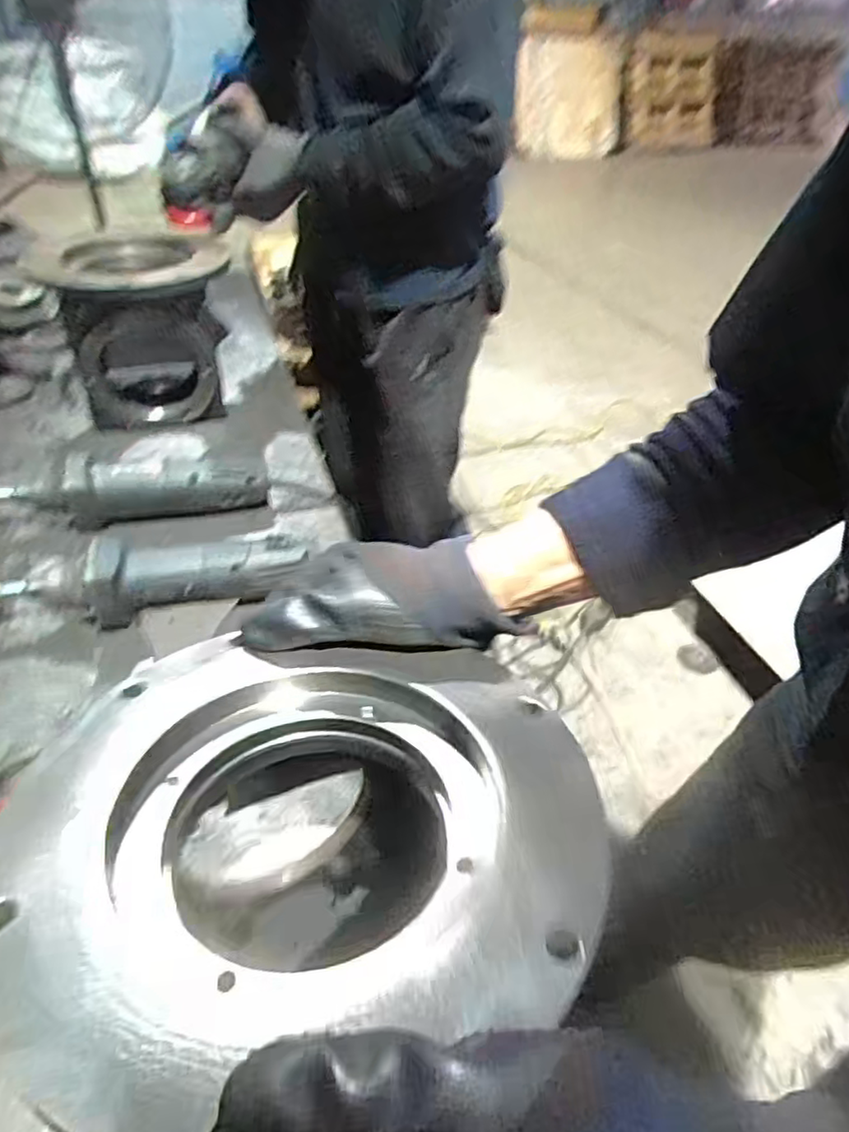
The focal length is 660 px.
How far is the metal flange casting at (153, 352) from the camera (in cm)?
80.2
